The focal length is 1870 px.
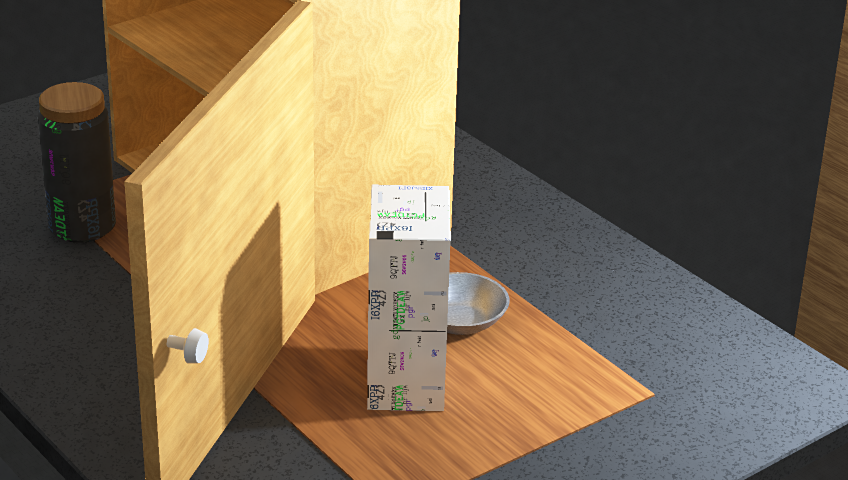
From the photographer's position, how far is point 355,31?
1.688m

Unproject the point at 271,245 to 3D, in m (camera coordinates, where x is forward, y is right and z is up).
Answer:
(1.646, -0.135, -0.005)

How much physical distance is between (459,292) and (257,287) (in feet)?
0.793

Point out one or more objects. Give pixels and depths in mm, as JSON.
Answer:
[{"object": "box", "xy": [408, 297], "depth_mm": 1586}]

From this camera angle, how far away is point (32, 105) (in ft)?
6.963

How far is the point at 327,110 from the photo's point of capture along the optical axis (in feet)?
5.604

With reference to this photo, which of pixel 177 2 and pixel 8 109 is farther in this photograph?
pixel 8 109

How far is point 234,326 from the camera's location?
1595 mm

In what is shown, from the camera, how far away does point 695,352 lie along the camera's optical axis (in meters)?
1.740

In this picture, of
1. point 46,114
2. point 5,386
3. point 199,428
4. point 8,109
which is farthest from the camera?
point 8,109

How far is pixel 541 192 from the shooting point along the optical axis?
198.4cm

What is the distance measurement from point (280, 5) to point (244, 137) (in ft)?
1.579

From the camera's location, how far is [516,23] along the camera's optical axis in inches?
171.55

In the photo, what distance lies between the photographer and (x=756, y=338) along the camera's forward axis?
5.782 ft

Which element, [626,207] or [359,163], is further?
[626,207]

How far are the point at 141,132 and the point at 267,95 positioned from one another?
0.487 meters

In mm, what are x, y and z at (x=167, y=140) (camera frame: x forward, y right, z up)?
(1411, -194, 75)

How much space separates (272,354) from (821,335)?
5.405ft
